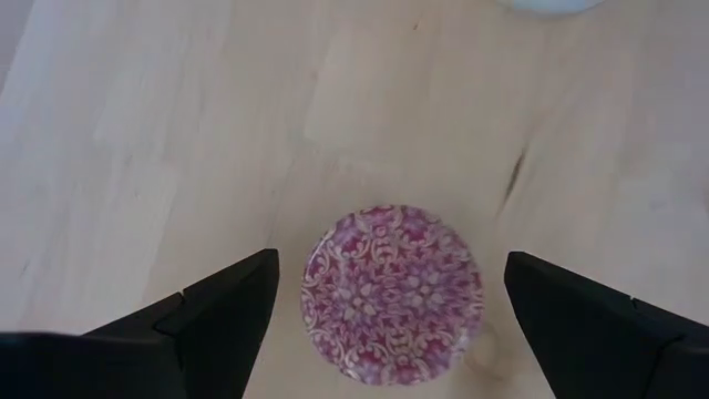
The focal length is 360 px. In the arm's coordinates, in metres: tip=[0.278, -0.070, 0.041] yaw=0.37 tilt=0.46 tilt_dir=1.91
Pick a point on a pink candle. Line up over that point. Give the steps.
Pink candle: at (392, 292)
Where the gripper would land: (389, 264)
Offset right in the image: about 0.001 m
Offset up in the image: about -0.008 m
Image right, in the arm's axes = (cos(yaw), sin(yaw)) = (cos(0.37), sin(0.37)) = (0.932, 0.362)
Image up, in the arm's axes = (-sin(yaw), cos(yaw)) = (-0.362, 0.932)
Move = offset right * image right + offset up * image up = 0.001 * (0.932, 0.362) + (-0.008) * (-0.362, 0.932) = (0.004, -0.007) m
New position = tip + move = (0.278, -0.070) + (0.004, -0.007) = (0.282, -0.077) m
Distance to move = sqrt(0.004^2 + (-0.007)^2) = 0.008 m
Already lined up (within 0.02 m)? 0.008 < 0.02, so yes
